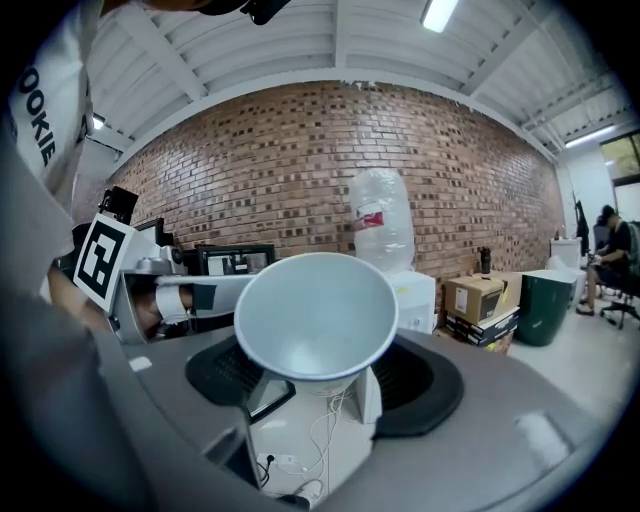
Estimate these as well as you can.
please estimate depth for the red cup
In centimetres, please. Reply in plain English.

I can't answer that: there isn't a red cup in the photo.

Give the 3D distance separating point (236, 269) and the dispenser at (419, 295). In centimetres, please. Reply in plain English.

Around 79.1 cm.

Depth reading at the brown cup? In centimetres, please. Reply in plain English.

I don't see the brown cup anywhere in the frame.

Give a pixel on the cup, and its distance along the optical axis in centimetres.

(315, 315), 9.2 cm

